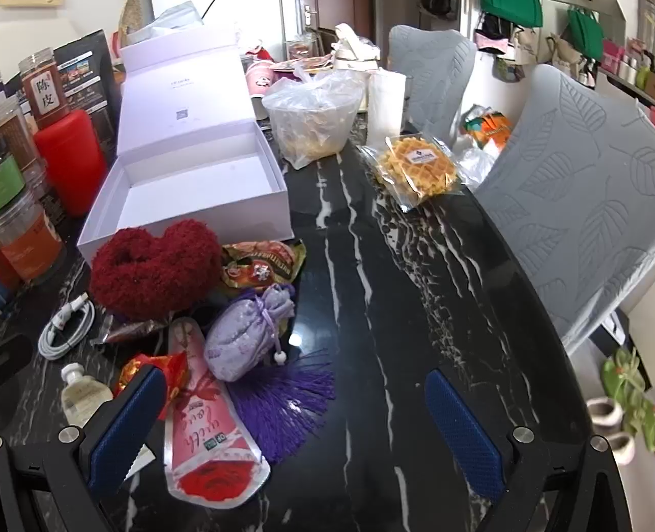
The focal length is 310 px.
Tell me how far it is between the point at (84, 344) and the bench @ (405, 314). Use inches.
12
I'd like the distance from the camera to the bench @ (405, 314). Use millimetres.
259
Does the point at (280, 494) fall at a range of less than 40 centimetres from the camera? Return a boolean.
true
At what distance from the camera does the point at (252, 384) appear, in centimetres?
21
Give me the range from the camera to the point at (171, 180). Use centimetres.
41
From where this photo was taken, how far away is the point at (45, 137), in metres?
0.27
